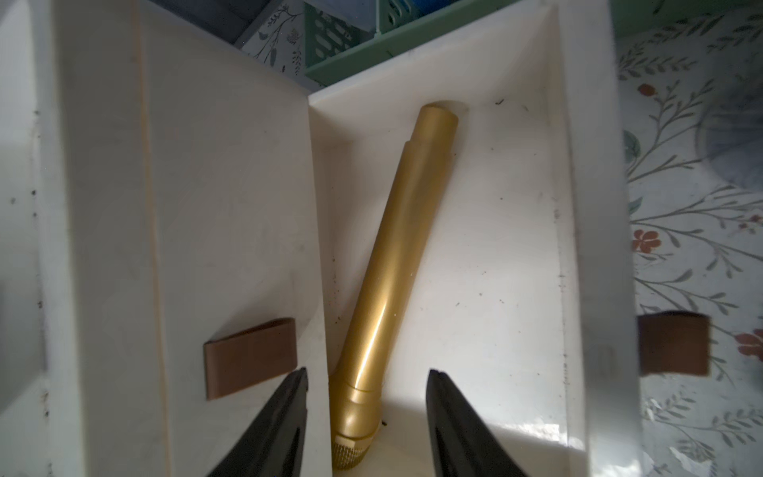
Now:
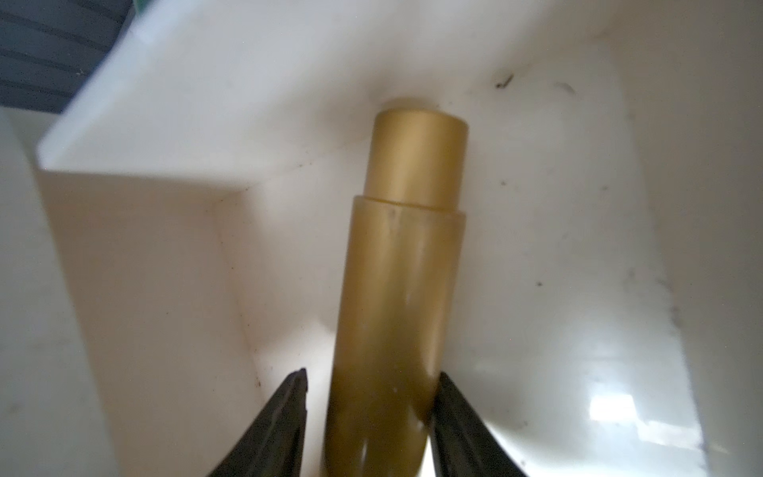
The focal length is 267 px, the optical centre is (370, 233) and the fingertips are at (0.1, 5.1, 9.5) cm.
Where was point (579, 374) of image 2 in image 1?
[505, 245]
